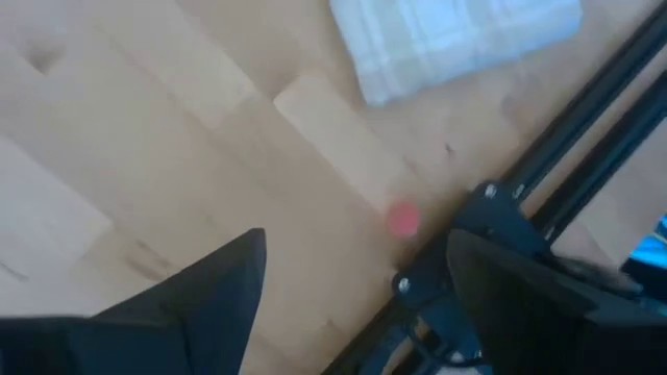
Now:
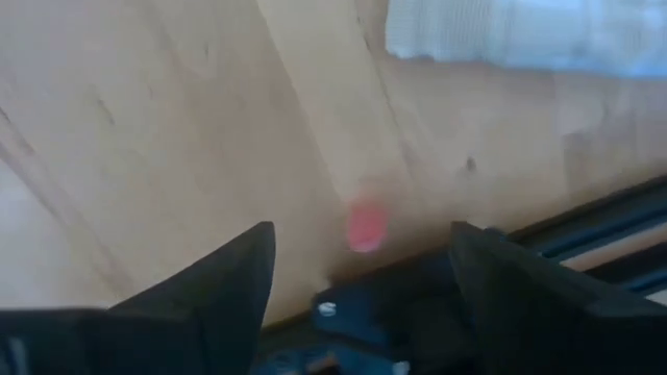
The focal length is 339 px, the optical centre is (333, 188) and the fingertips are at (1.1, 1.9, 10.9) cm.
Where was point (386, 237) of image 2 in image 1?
[418, 221]
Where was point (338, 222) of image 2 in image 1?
[383, 225]
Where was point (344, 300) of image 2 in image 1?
[413, 274]
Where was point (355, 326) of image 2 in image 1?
[430, 291]
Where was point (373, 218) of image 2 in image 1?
[405, 213]
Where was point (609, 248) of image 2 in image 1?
[568, 156]
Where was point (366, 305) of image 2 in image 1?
[431, 269]
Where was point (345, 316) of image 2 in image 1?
[419, 286]
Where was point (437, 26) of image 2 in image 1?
[393, 77]
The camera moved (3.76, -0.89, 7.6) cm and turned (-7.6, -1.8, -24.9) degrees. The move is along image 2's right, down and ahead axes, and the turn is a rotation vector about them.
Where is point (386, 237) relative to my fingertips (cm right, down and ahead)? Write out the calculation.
Same point in image 1: (418, 221)
Lens distortion: small
With the camera's turn undone = (418, 221) rotated by (7.6, 1.8, 24.9) degrees = (416, 212)
Disparity in x = 416 - 386 = 30 px
Pixels from centre = 416 - 333 = 83 px
Depth = (focal length * move right - pixels from centre * move ahead) / disparity = (339 * 3.76 - 83 * 7.6) / 30 = (1274.64 - 630.8) / 30 = 643.84 / 30 = 21.5 cm
Right of the camera = (x - centre x) * depth / focal length = (386 - 333) * 21.5 / 339 = 3.4 cm
Down from the camera = (y - centre y) * depth / focal length = (237 - 188) * 21.5 / 339 = 3.1 cm
From the fingertips = (right, down, depth) - fingertips = (3.4, 3.1, 21.5) - (1.1, 1.9, 10.9) = (2.3, 1.2, 10.6) cm
Between the fingers? no
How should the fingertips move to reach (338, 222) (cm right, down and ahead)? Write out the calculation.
Same point in image 1: (383, 225)
Lens distortion: small
With the camera's turn undone = (383, 225) rotated by (7.6, 1.8, 24.9) degrees = (383, 201)
Disparity in x = 383 - 338 = 45 px
Pixels from centre = 383 - 333 = 50 px
Depth = (focal length * move right - pixels from centre * move ahead) / disparity = (339 * 3.76 - 50 * 7.6) / 45 = (1274.64 - 380) / 45 = 894.64 / 45 = 19.9 cm
Right of the camera = (x - centre x) * depth / focal length = (338 - 333) * 19.9 / 339 = 0.3 cm
Down from the camera = (y - centre y) * depth / focal length = (222 - 188) * 19.9 / 339 = 2.0 cm
From the fingertips = (right, down, depth) - fingertips = (0.3, 2.0, 19.9) - (1.1, 1.9, 10.9) = (-0.8, 0.1, 9.0) cm
Between the fingers? no
